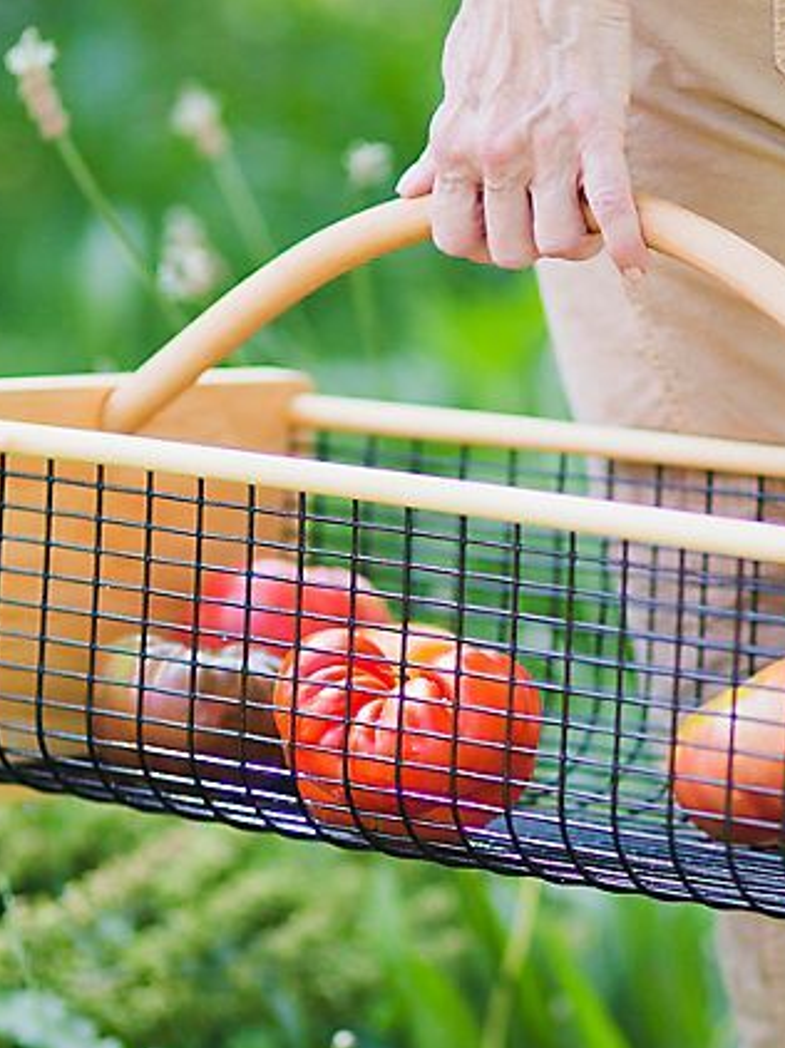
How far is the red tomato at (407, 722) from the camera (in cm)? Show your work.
Endpoints: (275, 724), (542, 724)
Real size ≈ 10.6 cm
Apparent size = 542 − 275 = 267 px
Focal length ≈ 6150 px
Distance = focal length × real size / apparent size = 6150 × 10.6 / 267 = 244.2 cm
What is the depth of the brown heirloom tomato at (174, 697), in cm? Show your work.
Endpoints: (92, 706), (273, 706)
Real size ≈ 7.4 cm
Apparent size = 273 − 92 = 181 px
Distance = focal length × real size / apparent size = 6150 × 7.4 / 181 = 251.4 cm
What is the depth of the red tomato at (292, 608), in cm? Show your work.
Endpoints: (198, 636), (370, 584)
Real size ≈ 7.4 cm
Apparent size = √((370 − 198)² + (636 − 584)²) = 180 px
Distance = focal length × real size / apparent size = 6150 × 7.4 / 180 = 252.8 cm
